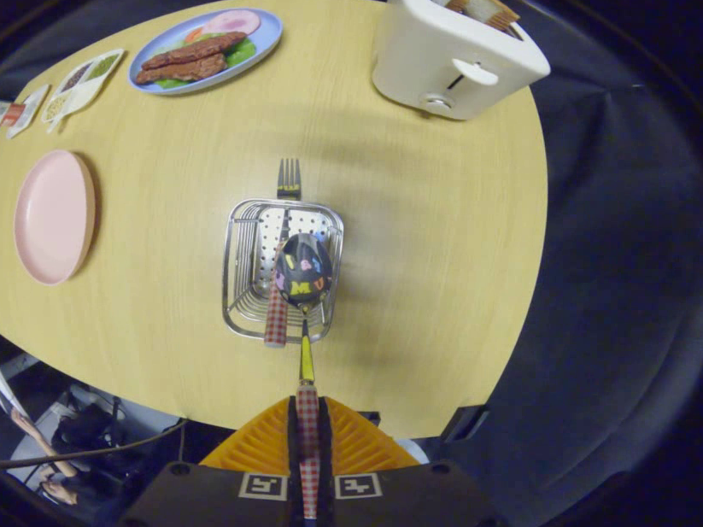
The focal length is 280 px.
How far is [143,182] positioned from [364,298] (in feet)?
0.97

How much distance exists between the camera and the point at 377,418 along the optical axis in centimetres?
31.0

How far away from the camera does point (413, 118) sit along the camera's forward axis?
263mm

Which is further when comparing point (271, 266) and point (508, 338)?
point (508, 338)

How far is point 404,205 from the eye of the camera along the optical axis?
278 mm

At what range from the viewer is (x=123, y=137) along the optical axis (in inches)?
8.50

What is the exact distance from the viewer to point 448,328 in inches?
12.08

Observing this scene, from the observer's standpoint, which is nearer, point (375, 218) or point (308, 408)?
point (308, 408)

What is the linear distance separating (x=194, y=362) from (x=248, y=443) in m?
0.26

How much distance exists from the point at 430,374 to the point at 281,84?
1.436 feet

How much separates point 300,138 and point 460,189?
18.3 cm

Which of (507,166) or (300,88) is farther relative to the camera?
(507,166)

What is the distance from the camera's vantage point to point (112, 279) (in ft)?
0.80

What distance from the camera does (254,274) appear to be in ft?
0.85

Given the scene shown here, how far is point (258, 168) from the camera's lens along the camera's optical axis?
0.25 metres

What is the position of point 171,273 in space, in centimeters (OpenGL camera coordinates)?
(-19.8, -1.0, -25.8)

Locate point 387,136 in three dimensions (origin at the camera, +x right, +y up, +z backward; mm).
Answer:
(43, 156, -264)
